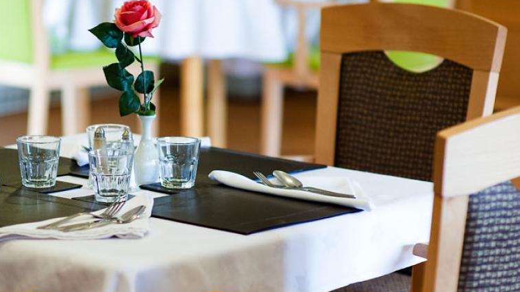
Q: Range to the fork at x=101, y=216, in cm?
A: 226.9
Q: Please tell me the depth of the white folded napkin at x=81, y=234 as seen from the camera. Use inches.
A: 86.0
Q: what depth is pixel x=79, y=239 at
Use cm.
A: 217.8
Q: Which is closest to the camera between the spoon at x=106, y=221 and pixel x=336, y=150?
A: spoon at x=106, y=221
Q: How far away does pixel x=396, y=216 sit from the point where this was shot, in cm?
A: 240.9
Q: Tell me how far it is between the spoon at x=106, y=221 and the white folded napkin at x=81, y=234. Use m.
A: 0.074
